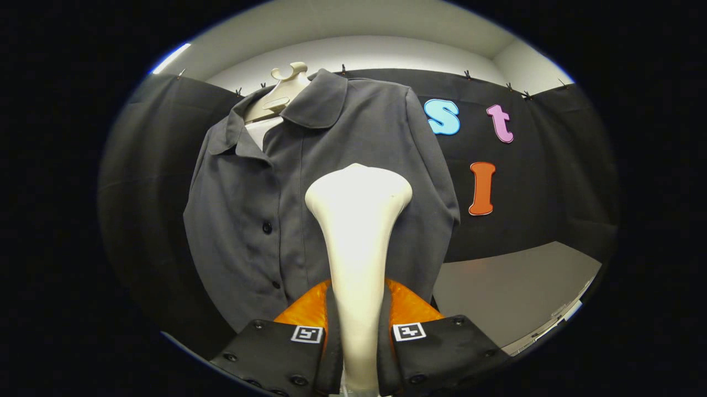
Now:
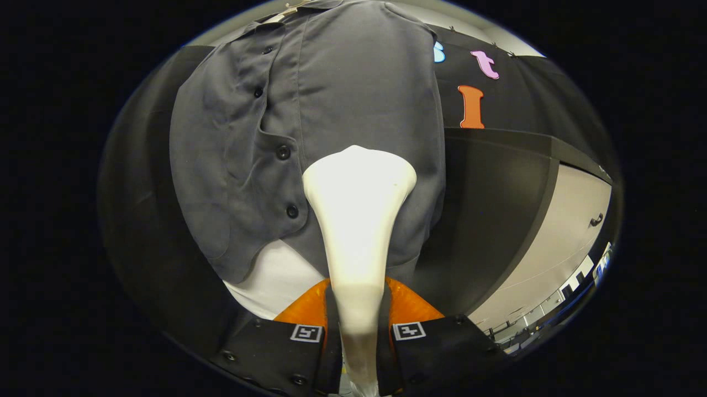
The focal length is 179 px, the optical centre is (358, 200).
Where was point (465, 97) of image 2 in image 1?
[476, 176]
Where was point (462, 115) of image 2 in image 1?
[471, 198]
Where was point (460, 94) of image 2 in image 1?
[472, 173]
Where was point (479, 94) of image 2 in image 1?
[492, 169]
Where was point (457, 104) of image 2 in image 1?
[467, 186]
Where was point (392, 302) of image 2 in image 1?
on the gripper
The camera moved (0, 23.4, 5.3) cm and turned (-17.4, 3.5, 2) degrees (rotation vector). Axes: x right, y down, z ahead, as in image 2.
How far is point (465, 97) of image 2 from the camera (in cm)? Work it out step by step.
In image 1: (476, 176)
Lens distortion: too large to triangulate
Estimated depth ~ 68.6 cm
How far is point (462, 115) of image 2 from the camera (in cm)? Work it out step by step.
In image 1: (471, 198)
Lens distortion: too large to triangulate
Estimated depth ~ 74.5 cm
